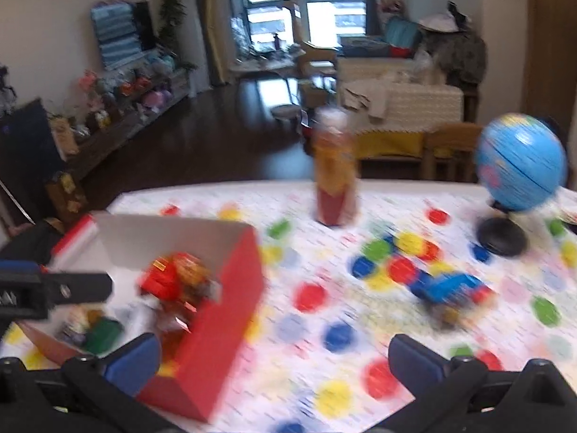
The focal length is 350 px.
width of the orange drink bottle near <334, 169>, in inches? 2.6
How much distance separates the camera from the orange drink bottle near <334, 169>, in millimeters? 499
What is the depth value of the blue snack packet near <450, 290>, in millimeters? 384
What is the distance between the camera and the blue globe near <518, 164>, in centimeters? 36.2
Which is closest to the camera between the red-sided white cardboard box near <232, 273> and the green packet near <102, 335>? red-sided white cardboard box
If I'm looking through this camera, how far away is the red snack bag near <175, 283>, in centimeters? 41.1
